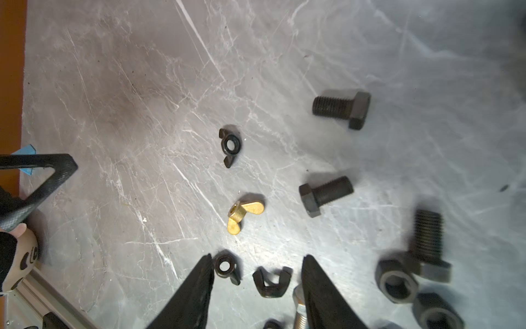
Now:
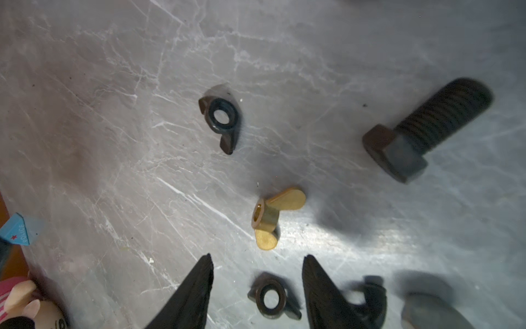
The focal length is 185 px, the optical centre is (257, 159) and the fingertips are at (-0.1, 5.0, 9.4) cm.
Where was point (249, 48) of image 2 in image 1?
[258, 114]
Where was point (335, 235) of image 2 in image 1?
[274, 237]
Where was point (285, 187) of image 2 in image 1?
[254, 199]
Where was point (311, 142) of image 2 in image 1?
[276, 179]
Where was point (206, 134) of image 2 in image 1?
[217, 150]
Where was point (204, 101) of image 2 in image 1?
[223, 132]
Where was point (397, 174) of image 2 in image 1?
[309, 213]
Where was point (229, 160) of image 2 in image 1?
[226, 171]
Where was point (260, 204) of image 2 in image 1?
[236, 204]
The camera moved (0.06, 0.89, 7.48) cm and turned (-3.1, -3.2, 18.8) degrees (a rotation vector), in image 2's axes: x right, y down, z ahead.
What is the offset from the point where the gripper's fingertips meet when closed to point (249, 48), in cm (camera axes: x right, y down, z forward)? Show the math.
In image 1: (258, 114)
Lens distortion: small
Corrected for the turn = (258, 114) rotated by (3.1, 3.2, -18.8) degrees = (252, 104)
Parallax in y = 104 - 48 = 56 px
Pixels from centre = 104 - 159 = -55 px
Depth = (focal length * move down - pixels from centre * move ahead) / parallax = (185 * 0.89 - (-55) * 7.48) / 56 = (164.65 - (-411.4)) / 56 = 576.05 / 56 = 10.3 cm
Right of the camera ≈ -0.4 cm
Down from the camera ≈ -5.8 cm
Offset = (right, down, depth) - fingertips = (-0.4, -5.8, 10.3) - (-0.1, 5.0, 9.4) = (-0.3, -10.8, 0.9) cm
Is that point where the fingertips would close? no
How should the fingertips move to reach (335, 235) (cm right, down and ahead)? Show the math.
In image 1: (274, 237)
Lens distortion: small, but non-square pixels can throw off triangulation
Depth ≈ 11.1 cm
Right of the camera ≈ 4.7 cm
Down from the camera ≈ 4.3 cm
Offset = (right, down, depth) - fingertips = (4.7, 4.3, 11.1) - (-0.1, 5.0, 9.4) = (4.8, -0.7, 1.7) cm
Is that point where the fingertips would close? no
